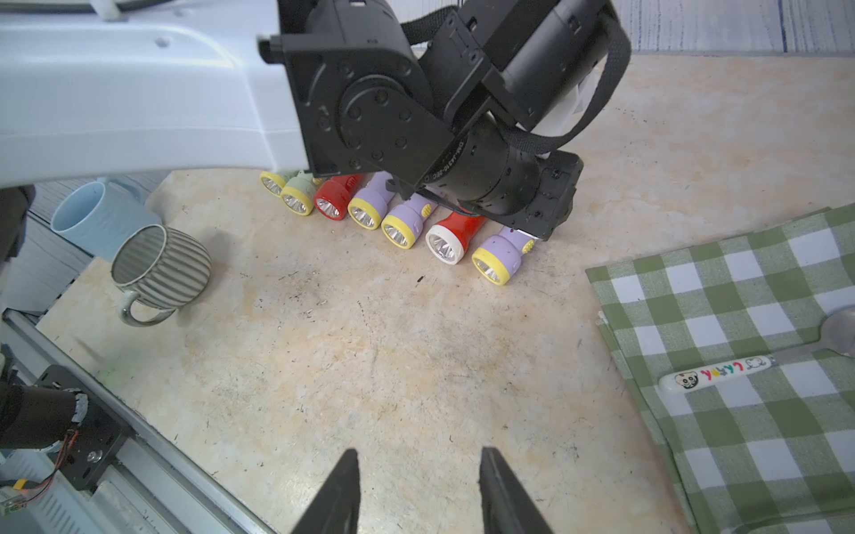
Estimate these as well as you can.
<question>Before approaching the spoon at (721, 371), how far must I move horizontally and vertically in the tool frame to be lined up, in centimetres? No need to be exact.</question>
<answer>23 centimetres to the right / 7 centimetres down</answer>
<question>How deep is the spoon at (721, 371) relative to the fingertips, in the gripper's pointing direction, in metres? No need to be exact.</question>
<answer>0.12 metres</answer>
